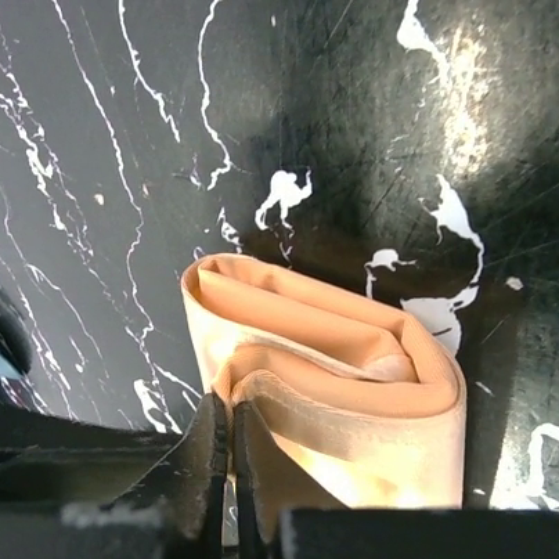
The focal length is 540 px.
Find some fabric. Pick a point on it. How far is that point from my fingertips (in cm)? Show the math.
Where the fingertips would meet: at (231, 408), depth: about 14.9 cm
Fabric: at (357, 390), depth: about 12.5 cm
Ahead = object depth - fingertip depth = 12.5 - 14.9 = -2.4 cm
Right of the fingertips: about 2.9 cm
Down from the fingertips: about -0.7 cm
Distance = sqrt(ahead^2 + right^2 + down^2) = sqrt((-2.4)^2 + 2.9^2 + (-0.7)^2) = 3.8 cm
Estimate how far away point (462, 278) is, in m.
0.115
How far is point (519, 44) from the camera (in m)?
0.086
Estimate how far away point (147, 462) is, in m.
0.152
